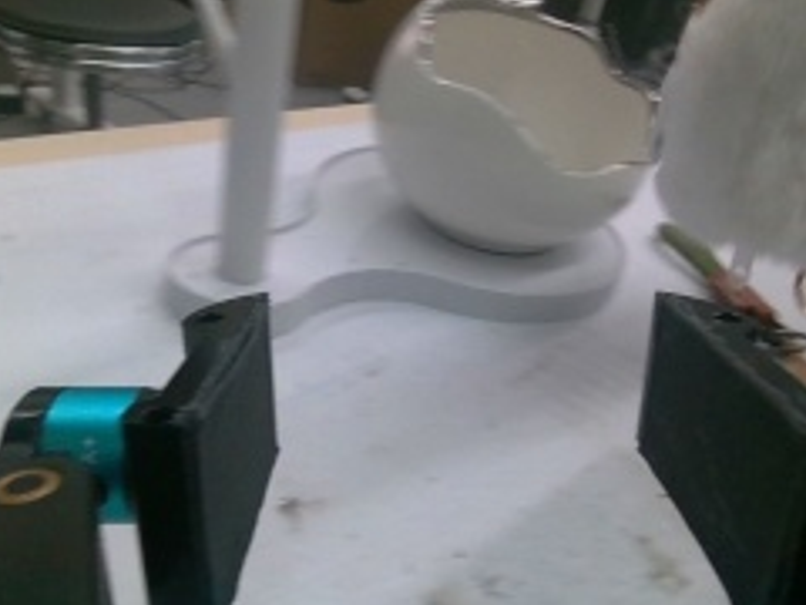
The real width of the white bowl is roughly 12 cm.
